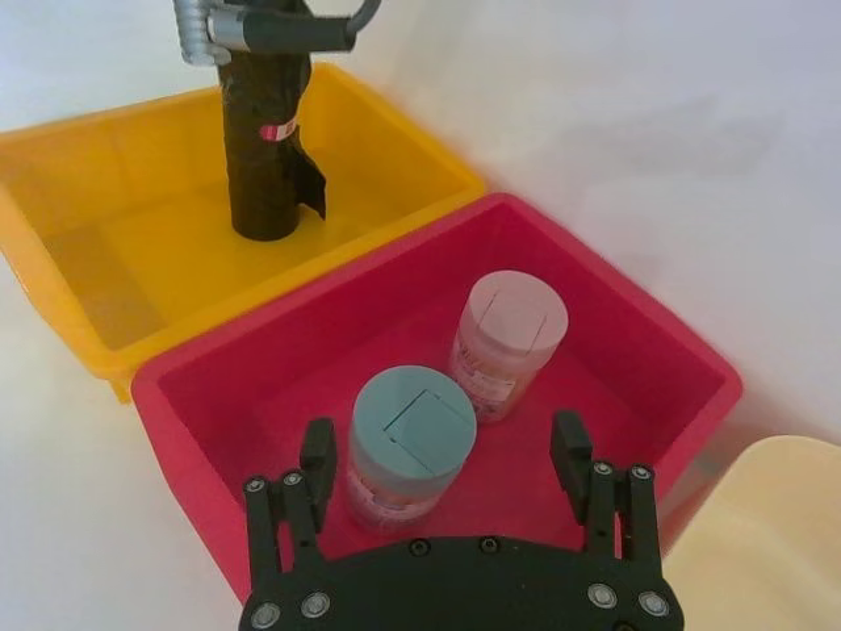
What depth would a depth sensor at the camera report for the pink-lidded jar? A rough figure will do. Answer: Around 0.24 meters
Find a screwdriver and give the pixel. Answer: Not in view
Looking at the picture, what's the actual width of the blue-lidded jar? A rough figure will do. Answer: Around 0.05 meters
